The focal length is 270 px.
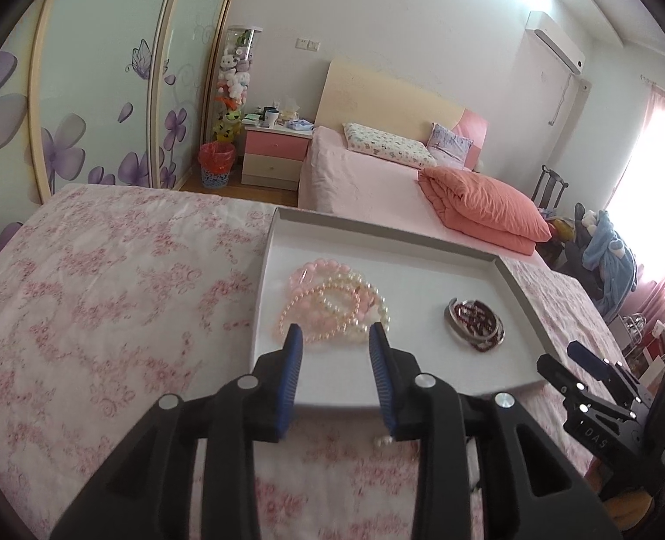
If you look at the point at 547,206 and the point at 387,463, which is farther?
the point at 547,206

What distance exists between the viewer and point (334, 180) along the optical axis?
1.211m

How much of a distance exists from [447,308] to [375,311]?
89 mm

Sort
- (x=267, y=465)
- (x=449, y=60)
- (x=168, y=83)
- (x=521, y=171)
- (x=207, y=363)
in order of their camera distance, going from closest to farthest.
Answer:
1. (x=267, y=465)
2. (x=207, y=363)
3. (x=168, y=83)
4. (x=449, y=60)
5. (x=521, y=171)

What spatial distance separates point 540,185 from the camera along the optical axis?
194.5cm

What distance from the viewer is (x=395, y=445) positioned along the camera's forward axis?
0.162 m

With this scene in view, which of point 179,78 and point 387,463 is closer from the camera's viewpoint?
point 387,463

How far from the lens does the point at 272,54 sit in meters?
1.487

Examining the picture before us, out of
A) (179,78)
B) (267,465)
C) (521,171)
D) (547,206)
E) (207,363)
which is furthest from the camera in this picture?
(521,171)

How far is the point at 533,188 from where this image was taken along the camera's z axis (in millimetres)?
2436

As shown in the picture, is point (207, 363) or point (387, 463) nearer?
point (387, 463)

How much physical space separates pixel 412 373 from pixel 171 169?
1.831 meters

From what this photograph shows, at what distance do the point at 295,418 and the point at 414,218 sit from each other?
1118 millimetres

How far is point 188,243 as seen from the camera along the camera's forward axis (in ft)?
0.842

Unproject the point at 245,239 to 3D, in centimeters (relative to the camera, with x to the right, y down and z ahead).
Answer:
(-9.7, -3.4, 28.6)

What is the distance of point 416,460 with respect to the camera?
15.4 centimetres

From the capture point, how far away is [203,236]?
0.893 feet

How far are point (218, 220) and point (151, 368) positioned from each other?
0.642ft

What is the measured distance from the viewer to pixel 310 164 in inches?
58.53

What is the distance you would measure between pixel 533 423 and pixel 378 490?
0.445 ft

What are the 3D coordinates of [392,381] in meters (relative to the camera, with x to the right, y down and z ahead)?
(0.019, 0.036, 0.080)

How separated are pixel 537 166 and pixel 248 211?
3312mm

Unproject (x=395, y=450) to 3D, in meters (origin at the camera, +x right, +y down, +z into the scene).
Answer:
(0.045, 0.131, 0.158)
